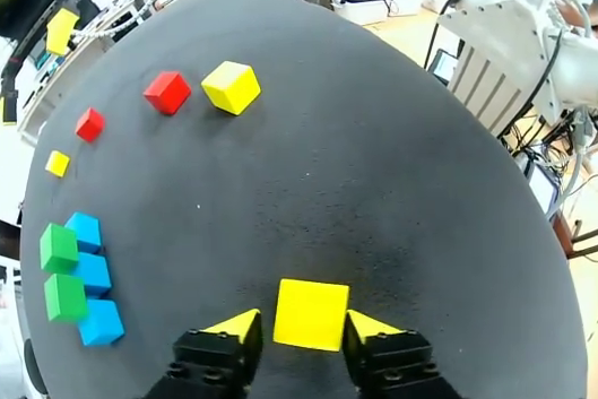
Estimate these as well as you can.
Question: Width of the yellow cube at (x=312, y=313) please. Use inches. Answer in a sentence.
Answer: The estimated width of the yellow cube at (x=312, y=313) is 1.1in.

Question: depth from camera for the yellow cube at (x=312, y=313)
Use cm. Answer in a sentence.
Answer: In this image, the depth of the yellow cube at (x=312, y=313) is roughly 9.3cm.

